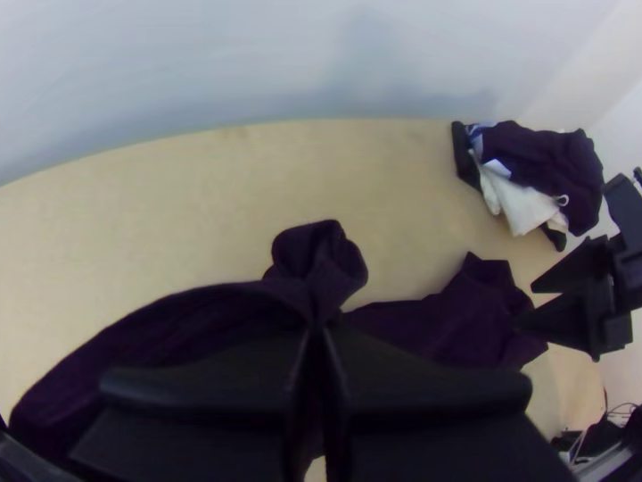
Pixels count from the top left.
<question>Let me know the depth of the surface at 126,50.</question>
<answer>It's 0.258 m away.</answer>
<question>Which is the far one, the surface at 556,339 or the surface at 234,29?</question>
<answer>The farther one is the surface at 234,29.</answer>
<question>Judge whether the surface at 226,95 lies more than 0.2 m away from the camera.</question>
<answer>yes</answer>
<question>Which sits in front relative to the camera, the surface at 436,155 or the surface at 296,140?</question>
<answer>The surface at 296,140 is closer to the camera.</answer>
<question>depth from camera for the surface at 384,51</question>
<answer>The surface at 384,51 sits about 0.425 m away.</answer>
